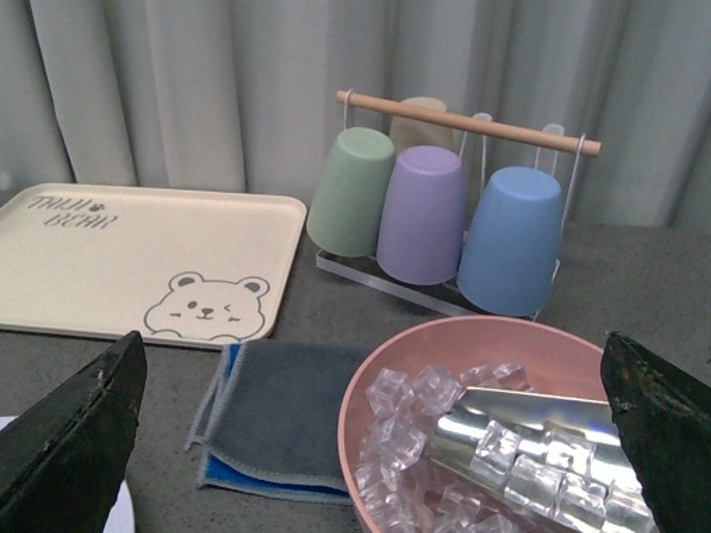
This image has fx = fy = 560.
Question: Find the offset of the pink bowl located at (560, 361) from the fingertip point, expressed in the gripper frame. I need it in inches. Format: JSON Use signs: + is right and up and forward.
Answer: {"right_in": 6.1, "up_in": -7.8, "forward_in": 7.9}

